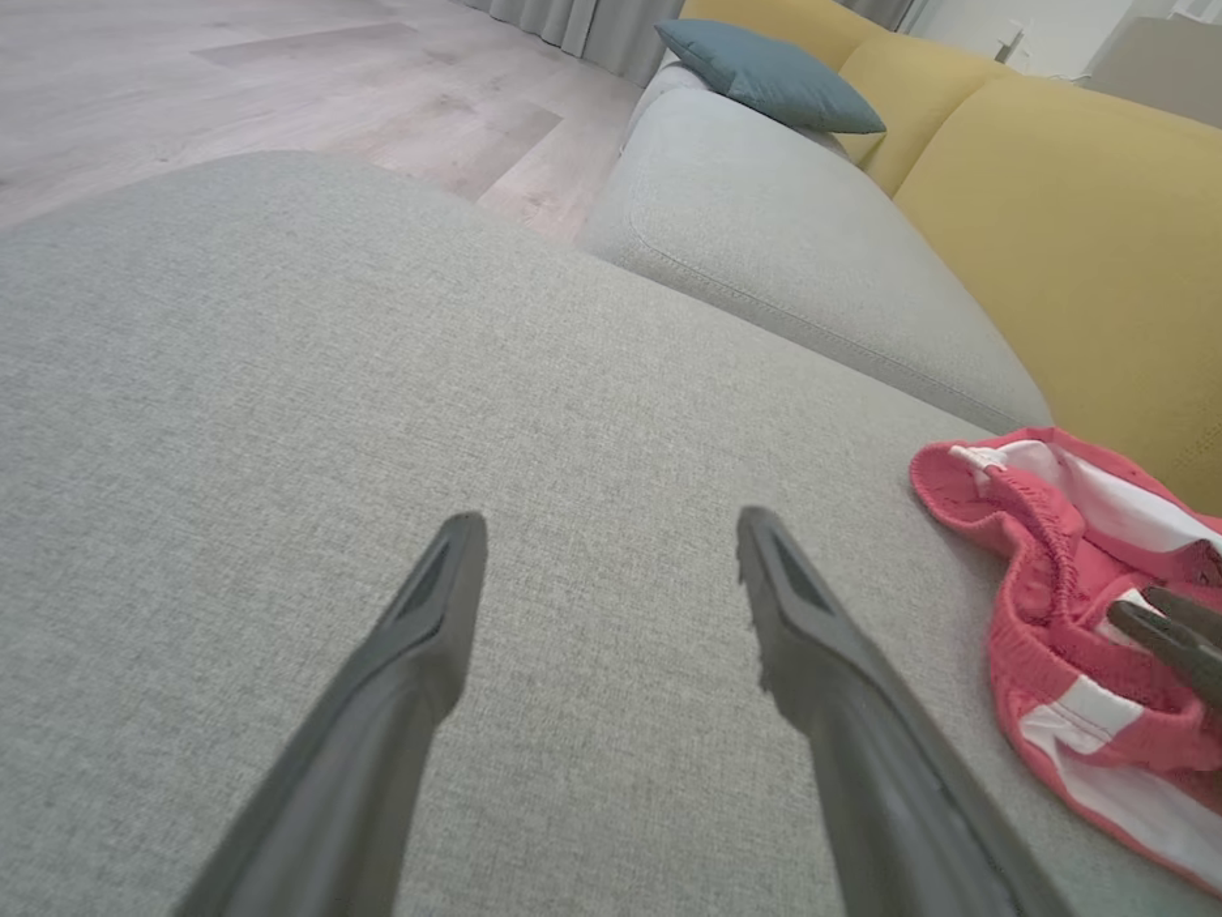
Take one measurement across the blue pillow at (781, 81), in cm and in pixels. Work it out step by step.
True span ~ 65.5 cm
Endpoints: (658, 22), (886, 131)
Apparent span = sqrt((886 - 658)**2 + (131 - 22)**2) = 253 px
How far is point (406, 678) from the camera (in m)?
0.074
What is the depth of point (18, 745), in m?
0.132
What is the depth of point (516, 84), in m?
2.250
